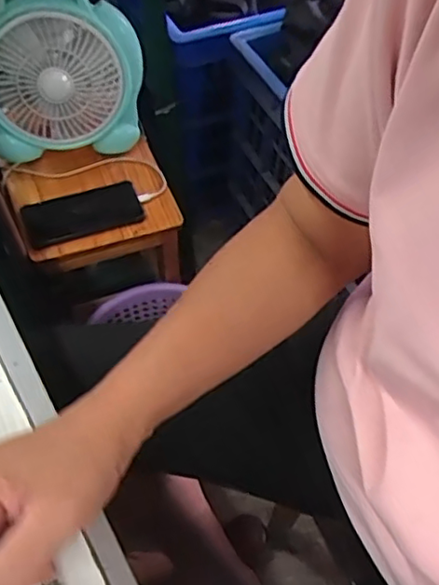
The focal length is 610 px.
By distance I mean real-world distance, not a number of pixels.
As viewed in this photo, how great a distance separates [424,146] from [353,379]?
17.5 centimetres

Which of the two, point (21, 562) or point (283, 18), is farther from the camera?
point (283, 18)

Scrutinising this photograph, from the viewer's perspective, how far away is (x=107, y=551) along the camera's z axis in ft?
1.169

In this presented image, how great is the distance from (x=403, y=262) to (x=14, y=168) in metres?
0.776

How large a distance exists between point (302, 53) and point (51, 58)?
1.372 ft

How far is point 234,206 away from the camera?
57.98 inches

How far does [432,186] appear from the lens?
0.246 m

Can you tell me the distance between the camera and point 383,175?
0.907 feet

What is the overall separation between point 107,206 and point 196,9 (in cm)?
48.2

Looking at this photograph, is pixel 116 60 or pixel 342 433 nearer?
pixel 342 433

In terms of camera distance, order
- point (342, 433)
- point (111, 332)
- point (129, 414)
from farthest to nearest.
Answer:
point (111, 332)
point (342, 433)
point (129, 414)

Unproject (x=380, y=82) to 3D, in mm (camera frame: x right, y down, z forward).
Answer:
(72, -93, 275)

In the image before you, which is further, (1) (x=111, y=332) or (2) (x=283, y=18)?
(2) (x=283, y=18)

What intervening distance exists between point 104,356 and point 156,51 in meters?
0.590

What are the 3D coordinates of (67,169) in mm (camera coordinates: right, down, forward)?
(-229, -186, 942)

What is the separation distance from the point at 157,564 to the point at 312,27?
34.67 inches

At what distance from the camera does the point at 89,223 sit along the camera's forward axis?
1077 mm

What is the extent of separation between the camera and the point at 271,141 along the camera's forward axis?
1.089 meters

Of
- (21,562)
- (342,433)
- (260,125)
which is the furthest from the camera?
(260,125)

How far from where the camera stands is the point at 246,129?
1.152m

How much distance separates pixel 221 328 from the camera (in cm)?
37.4

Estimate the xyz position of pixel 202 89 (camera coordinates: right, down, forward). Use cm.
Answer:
(-3.0, -36.4, 112.6)

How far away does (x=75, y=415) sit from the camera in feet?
1.066
